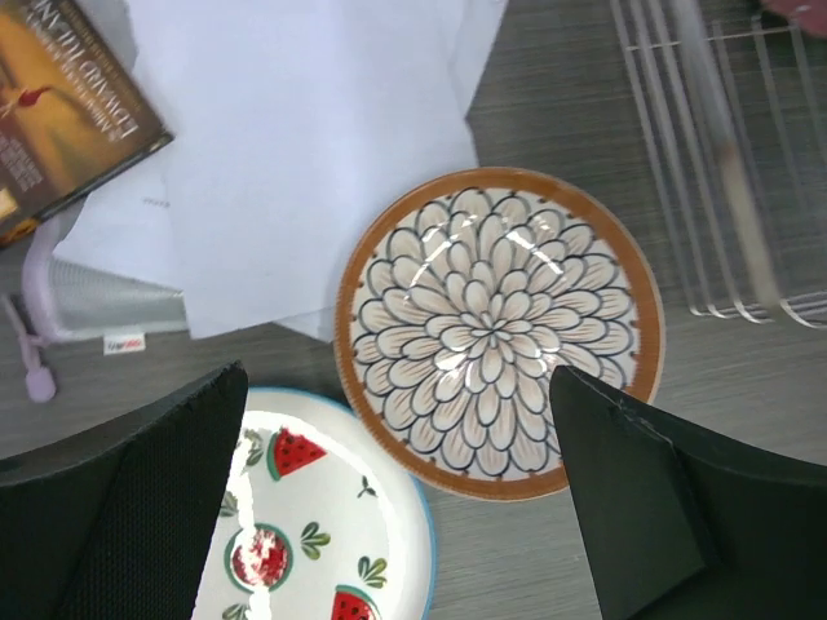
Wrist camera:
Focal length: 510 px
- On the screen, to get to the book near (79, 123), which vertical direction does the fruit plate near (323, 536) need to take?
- up
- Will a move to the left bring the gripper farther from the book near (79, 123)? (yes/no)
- no
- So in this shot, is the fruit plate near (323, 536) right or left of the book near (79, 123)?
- right
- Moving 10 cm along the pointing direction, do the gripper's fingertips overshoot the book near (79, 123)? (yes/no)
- no
